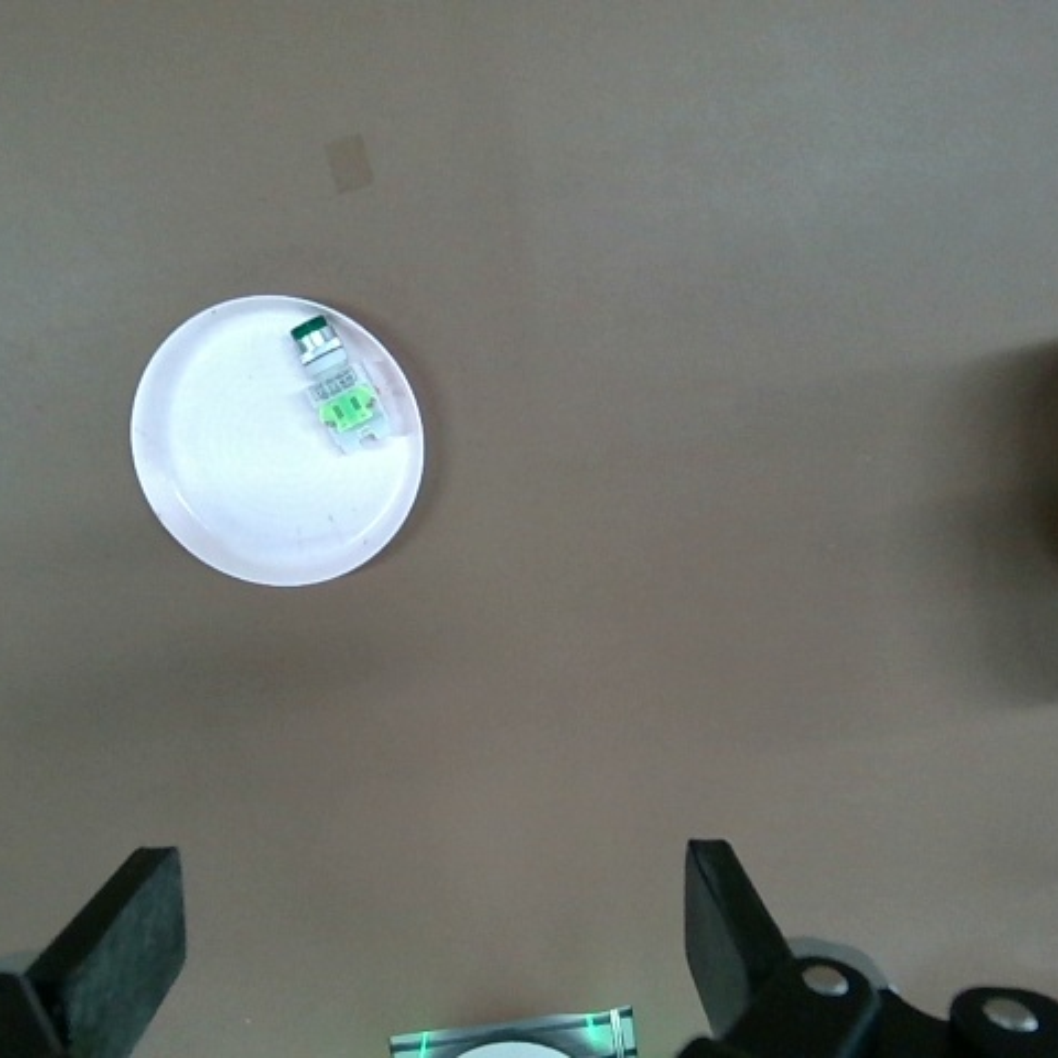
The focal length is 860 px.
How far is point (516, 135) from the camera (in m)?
0.511
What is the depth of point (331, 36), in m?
0.497
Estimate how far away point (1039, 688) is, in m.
0.605
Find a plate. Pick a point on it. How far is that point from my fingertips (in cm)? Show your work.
Where the fingertips would meet: pixel (440, 861), depth ≈ 16.4 cm
Plate: pixel (250, 483), depth ≈ 56.0 cm
Forward = object depth − fingertip depth = 56.0 − 16.4 = 39.6 cm
Right of the fingertips ≈ -14.9 cm
Down from the fingertips ≈ -9.8 cm
Distance = √(forward² + right² + down²) = √(39.6² + (-14.9)² + (-9.8)²) = 43.4 cm
